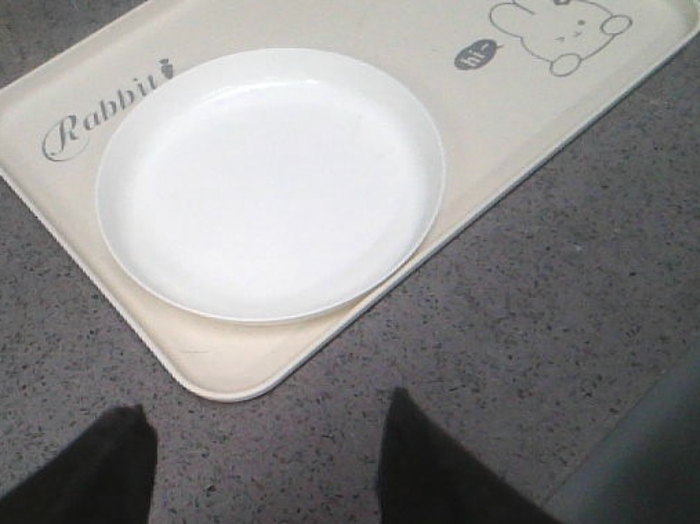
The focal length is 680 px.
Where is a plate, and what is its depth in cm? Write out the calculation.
Location: (268, 186)
Edges: (97, 186), (443, 186)
Span in the image = 443 - 97 = 346 px
Physical span ≈ 18.2 cm
Depth = focal length * physical span / span in the image = 680 * 18.2 / 346 = 35.8 cm
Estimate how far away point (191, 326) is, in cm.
33.4
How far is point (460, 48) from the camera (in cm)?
41.2
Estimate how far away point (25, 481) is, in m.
0.090
